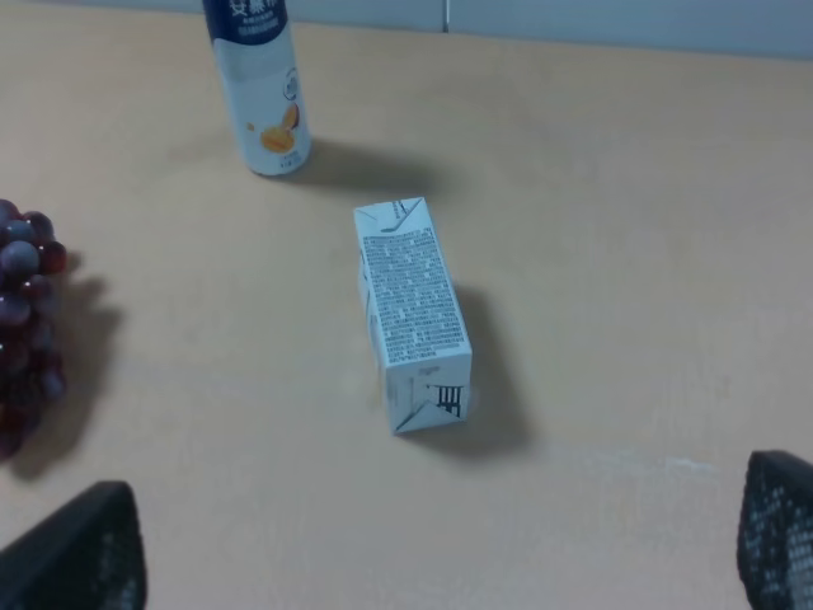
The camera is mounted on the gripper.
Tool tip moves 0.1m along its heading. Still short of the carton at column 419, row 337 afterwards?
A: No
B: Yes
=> B
